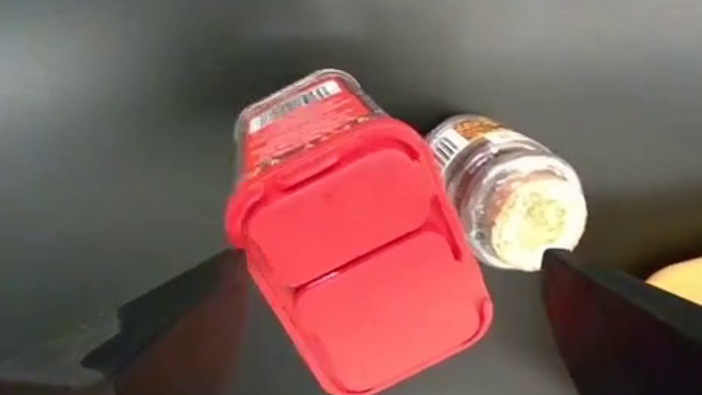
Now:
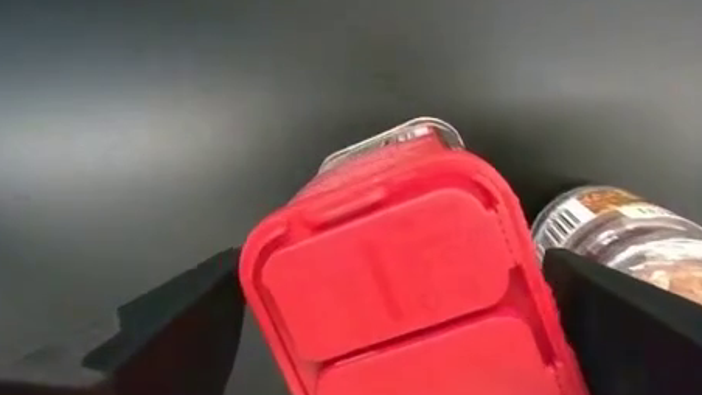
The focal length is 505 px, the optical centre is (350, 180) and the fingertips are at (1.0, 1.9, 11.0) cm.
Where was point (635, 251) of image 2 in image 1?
[500, 168]
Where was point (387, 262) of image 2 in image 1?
[344, 207]
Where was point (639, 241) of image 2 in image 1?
[502, 161]
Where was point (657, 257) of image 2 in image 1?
[515, 172]
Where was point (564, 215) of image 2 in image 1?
[445, 142]
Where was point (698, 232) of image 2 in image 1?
[539, 149]
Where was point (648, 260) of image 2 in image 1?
[508, 175]
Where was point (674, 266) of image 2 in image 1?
[526, 177]
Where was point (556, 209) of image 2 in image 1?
[437, 136]
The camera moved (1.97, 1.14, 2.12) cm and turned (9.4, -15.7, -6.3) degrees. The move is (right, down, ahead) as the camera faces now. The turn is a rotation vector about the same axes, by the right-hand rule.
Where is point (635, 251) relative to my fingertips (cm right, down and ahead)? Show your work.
In image 1: (500, 168)
Lens distortion: small
Corrected for the turn = (500, 168) rotated by (-9.4, 15.7, 6.3) degrees = (667, 283)
Parallax in x = 667 - 635 = 32 px
Pixels from centre = 667 - 350 = 317 px
Depth = (focal length × move right - pixels from centre × move ahead) / parallax = (505 × 1.97 - 317 × 2.12) / 32 = (994.85 - 672.04) / 32 = 322.81 / 32 = 10.1 cm
Right of the camera = (x - centre x) × depth / focal length = (635 - 350) × 10.1 / 505 = 5.7 cm
Down from the camera = (y - centre y) × depth / focal length = (251 - 180) × 10.1 / 505 = 1.4 cm
Offset = (right, down, depth) - fingertips = (5.7, 1.4, 10.1) - (1.0, 1.9, 11.0) = (4.7, -0.5, -0.9) cm
Would the fingertips close on that exact spot? maybe
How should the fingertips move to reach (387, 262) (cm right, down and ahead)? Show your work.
In image 1: (344, 207)
Lens distortion: small
Corrected for the turn = (344, 207) rotated by (-9.4, 15.7, 6.3) degrees = (479, 301)
Parallax in x = 479 - 387 = 92 px
Pixels from centre = 479 - 350 = 129 px
Depth = (focal length × move right - pixels from centre × move ahead) / parallax = (505 × 1.97 - 129 × 2.12) / 92 = (994.85 - 273.48) / 92 = 721.37 / 92 = 7.8 cm
Right of the camera = (x - centre x) × depth / focal length = (387 - 350) × 7.8 / 505 = 0.6 cm
Down from the camera = (y - centre y) × depth / focal length = (262 - 180) × 7.8 / 505 = 1.3 cm
Offset = (right, down, depth) - fingertips = (0.6, 1.3, 7.8) - (1.0, 1.9, 11.0) = (-0.4, -0.6, -3.2) cm
Would the fingertips close on that exact spot? maybe
